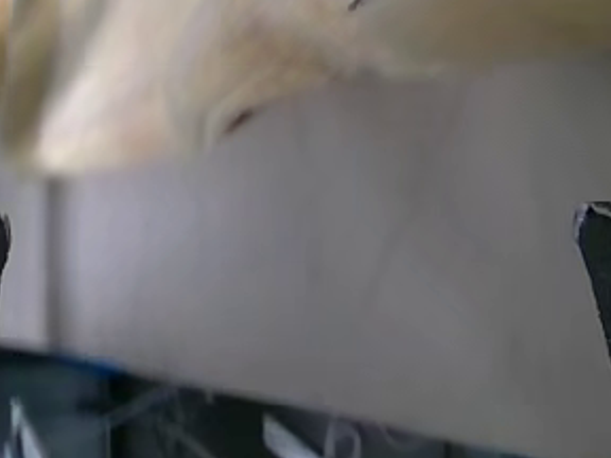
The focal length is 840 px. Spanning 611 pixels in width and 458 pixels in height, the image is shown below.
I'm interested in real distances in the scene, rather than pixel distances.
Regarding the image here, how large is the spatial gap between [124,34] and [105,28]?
24 mm

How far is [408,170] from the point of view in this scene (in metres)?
0.16

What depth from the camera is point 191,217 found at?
26.0 cm

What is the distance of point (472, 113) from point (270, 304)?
0.308 feet

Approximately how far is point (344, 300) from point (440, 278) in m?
0.04

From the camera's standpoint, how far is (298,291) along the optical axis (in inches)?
7.94

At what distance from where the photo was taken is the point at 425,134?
14.9cm

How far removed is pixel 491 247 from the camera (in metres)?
0.14

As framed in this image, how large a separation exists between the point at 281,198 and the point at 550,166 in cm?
9.0

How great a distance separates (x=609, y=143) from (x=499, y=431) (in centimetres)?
5.1

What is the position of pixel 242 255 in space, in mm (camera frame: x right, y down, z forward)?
(-17, 7, 227)

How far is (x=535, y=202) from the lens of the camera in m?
0.13

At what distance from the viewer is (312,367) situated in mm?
199

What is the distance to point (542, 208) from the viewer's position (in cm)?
12.7

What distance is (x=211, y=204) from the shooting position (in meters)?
0.24

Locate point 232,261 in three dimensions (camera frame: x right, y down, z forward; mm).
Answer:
(-21, 9, 235)

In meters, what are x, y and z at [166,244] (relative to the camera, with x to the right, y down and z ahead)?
(-0.048, 0.005, 0.285)
